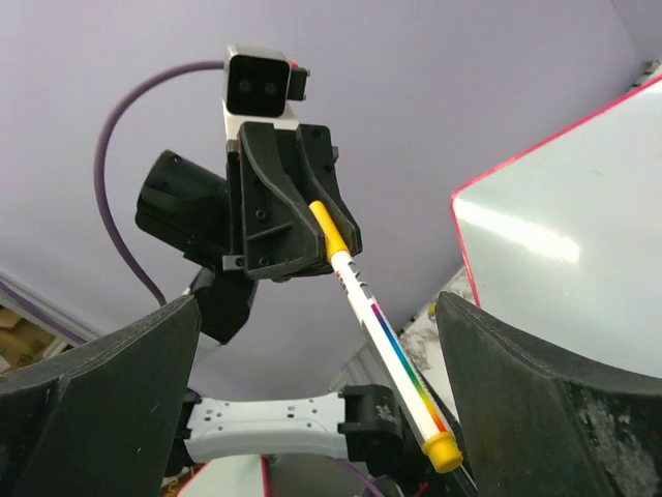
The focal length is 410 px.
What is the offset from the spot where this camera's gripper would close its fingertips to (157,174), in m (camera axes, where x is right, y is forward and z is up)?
(-0.130, 0.164, 0.079)

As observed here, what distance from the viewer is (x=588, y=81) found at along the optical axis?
0.754m

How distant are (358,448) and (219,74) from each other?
548 millimetres

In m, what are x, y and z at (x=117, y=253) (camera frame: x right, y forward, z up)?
(-0.345, 0.644, -0.004)

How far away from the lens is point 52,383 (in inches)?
2.78

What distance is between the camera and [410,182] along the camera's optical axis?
0.729 m

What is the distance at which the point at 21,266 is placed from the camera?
2.018ft

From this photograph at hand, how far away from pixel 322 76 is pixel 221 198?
0.397m

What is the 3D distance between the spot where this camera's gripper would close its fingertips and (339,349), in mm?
678

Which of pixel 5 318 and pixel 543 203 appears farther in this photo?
pixel 5 318

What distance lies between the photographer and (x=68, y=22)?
54.2cm

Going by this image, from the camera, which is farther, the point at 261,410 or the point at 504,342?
the point at 261,410

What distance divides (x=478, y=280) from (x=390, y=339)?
42.6cm

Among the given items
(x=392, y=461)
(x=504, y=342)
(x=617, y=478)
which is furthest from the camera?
(x=392, y=461)

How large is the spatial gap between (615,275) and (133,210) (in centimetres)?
64.6

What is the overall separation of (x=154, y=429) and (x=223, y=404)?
0.437 meters

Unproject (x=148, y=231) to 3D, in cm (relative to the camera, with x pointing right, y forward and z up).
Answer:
(-15.1, 32.9, 1.6)

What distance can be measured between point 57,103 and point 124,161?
0.367 ft

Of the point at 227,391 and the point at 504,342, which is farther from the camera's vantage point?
the point at 227,391

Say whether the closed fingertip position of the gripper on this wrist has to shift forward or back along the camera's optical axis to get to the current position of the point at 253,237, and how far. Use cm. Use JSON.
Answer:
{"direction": "forward", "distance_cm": 9.8}

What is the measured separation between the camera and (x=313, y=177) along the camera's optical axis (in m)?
0.245

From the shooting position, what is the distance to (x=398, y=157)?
71.0 cm

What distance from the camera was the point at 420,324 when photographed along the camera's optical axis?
734 millimetres

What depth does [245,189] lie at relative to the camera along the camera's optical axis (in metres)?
0.256

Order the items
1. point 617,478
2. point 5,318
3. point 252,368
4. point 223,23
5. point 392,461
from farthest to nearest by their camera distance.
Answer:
point 5,318 > point 252,368 > point 223,23 > point 392,461 > point 617,478

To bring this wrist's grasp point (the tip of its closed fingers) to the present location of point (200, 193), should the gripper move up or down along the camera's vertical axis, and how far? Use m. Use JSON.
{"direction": "up", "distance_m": 0.065}

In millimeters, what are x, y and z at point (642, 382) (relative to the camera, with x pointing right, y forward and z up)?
(55, 72, -24)
